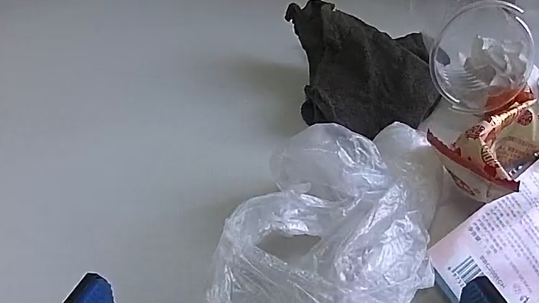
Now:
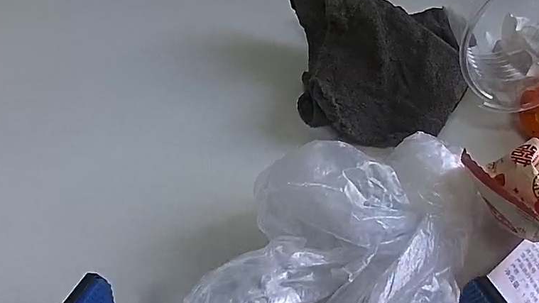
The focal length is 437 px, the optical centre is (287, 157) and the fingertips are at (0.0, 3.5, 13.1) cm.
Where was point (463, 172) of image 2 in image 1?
[429, 149]
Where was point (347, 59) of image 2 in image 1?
[341, 73]
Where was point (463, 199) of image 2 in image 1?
[430, 169]
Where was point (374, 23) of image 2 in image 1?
[363, 44]
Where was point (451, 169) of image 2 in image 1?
[420, 147]
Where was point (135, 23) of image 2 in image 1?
[158, 45]
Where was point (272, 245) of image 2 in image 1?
[286, 190]
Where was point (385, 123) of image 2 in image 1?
[372, 123]
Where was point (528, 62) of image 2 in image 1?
[492, 74]
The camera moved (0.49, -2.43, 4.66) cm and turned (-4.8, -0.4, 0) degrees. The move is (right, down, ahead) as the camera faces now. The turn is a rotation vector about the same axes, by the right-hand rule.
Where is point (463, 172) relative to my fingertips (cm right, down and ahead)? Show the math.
Same point in image 1: (429, 149)
Lens distortion: small
Corrected for the turn = (429, 149) rotated by (4.8, 0.4, 0) degrees = (433, 112)
Disparity in y = 112 - 172 = -60 px
Pixels from centre = 112 - 157 = -45 px
Depth = (focal length * move down - pixels from centre * move ahead) / disparity = (437 * (-2.43) - (-45) * 4.66) / (-60) = (-1061.91 - (-209.7)) / (-60) = -852.21 / (-60) = 14.2 cm
Right of the camera ~ 6.1 cm
Down from the camera ~ 0.5 cm
Offset = (right, down, depth) - fingertips = (6.1, 0.5, 14.2) - (0.0, 3.5, 13.1) = (6.1, -3.0, 1.1) cm
Would closing now pinch that exact spot? no
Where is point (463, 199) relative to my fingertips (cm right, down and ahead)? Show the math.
Same point in image 1: (430, 169)
Lens distortion: large, but it mostly cancels out here
Corrected for the turn = (430, 169) rotated by (4.8, 0.4, 0) degrees = (434, 132)
Disparity in y = 132 - 199 = -67 px
Pixels from centre = 132 - 157 = -25 px
Depth = (focal length * move down - pixels from centre * move ahead) / disparity = (437 * (-2.43) - (-25) * 4.66) / (-67) = (-1061.91 - (-116.5)) / (-67) = -945.41 / (-67) = 14.1 cm
Right of the camera ~ 6.0 cm
Down from the camera ~ 1.5 cm
Offset = (right, down, depth) - fingertips = (6.0, 1.5, 14.1) - (0.0, 3.5, 13.1) = (6.0, -2.0, 1.0) cm
Would closing now pinch that exact spot? no
